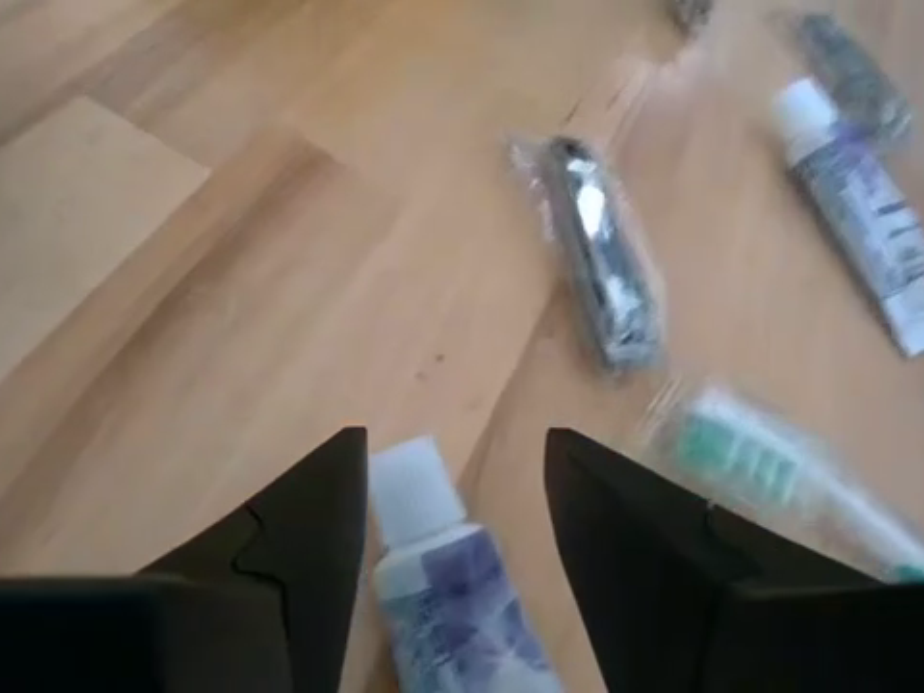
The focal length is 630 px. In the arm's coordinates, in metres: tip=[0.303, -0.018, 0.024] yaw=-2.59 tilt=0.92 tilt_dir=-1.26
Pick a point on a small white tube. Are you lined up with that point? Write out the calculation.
Small white tube: at (437, 576)
Where the gripper would land, going straight down: (417, 502)
Offset right in the picture ≈ 0.002 m
Offset up in the picture ≈ -0.016 m
Picture right, in the arm's axes = (cos(yaw), sin(yaw)) = (cos(-2.59), sin(-2.59)) = (-0.852, -0.524)
Picture up, in the arm's axes = (-sin(yaw), cos(yaw)) = (0.524, -0.852)
Move = offset right × picture right + offset up × picture up = 0.002 × (-0.852, -0.524) + (-0.016) × (0.524, -0.852) = (-0.010, 0.013) m
New position = tip + move = (0.303, -0.018) + (-0.010, 0.013) = (0.293, -0.005) m
Distance to move = √((-0.010)² + 0.013²) = 0.016 m
Lined up (within 0.02 m)? 0.016 < 0.02, so yes
